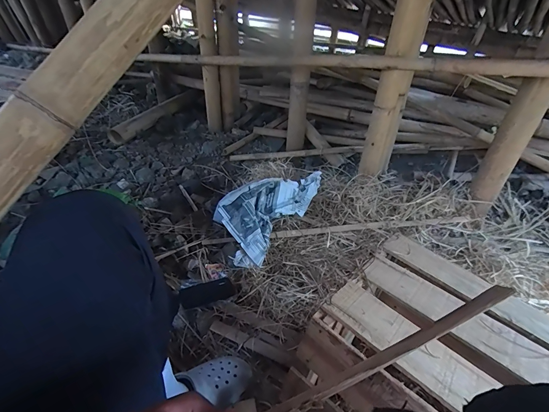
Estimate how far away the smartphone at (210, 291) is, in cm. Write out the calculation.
Opposite edges: (178, 300), (235, 286)
Real span across the view ≈ 18.1 cm
Span in the image = √((235 − 178)² + (300 − 286)²) = 59 px
Focal length ≈ 300 px
Distance from the camera = focal length × real span ÷ span in the image = 300 × 18.1 ÷ 59 = 92.0 cm
